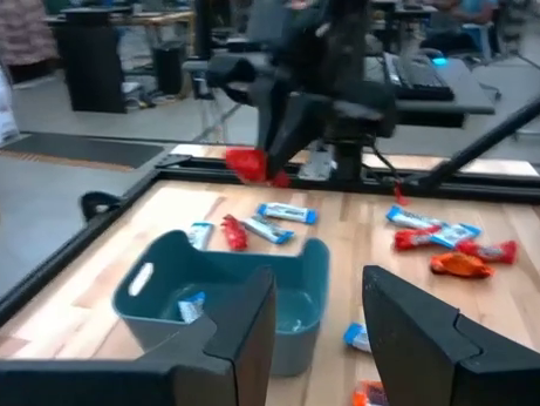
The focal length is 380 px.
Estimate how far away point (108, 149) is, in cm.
314.9
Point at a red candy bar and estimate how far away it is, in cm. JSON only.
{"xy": [499, 252], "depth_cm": 49.4}
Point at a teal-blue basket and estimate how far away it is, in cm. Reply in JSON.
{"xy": [186, 270], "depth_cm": 46.5}
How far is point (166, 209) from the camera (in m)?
0.648
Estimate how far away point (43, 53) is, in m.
5.032
